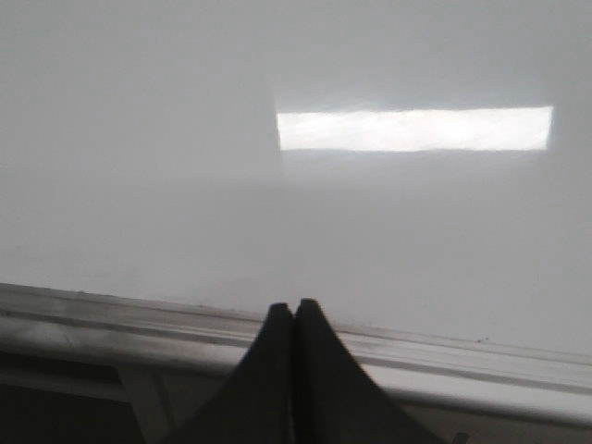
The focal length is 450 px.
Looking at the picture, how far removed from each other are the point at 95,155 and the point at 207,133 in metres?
0.049

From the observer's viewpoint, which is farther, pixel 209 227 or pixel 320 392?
pixel 209 227

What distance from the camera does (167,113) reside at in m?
0.199

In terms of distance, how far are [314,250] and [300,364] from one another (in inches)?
3.82

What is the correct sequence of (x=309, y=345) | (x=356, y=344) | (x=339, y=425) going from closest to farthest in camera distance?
(x=339, y=425) < (x=309, y=345) < (x=356, y=344)

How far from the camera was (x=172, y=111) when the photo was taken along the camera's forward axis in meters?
0.199

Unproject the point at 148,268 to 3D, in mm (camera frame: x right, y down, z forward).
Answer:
(-62, 23, 185)

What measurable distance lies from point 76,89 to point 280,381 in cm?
17.8

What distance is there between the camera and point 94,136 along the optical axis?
0.649 ft

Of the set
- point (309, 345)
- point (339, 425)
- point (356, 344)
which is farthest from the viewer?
point (356, 344)

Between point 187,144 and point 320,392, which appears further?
point 187,144

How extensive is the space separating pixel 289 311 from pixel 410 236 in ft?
0.311

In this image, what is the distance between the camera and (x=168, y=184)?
193 mm

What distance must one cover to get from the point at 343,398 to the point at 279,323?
0.097 ft

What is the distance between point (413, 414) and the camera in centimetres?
18.2

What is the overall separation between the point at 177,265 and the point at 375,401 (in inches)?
5.10

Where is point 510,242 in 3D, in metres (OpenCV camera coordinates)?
(0.087, 0.013, 0.188)

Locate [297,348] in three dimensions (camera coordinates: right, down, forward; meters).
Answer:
(0.000, 0.028, 0.093)

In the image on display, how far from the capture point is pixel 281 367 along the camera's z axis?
0.082 metres

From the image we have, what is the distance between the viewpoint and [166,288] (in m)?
0.184

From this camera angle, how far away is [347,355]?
0.283 ft

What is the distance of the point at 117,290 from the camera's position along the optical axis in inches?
7.26

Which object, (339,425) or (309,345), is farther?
(309,345)
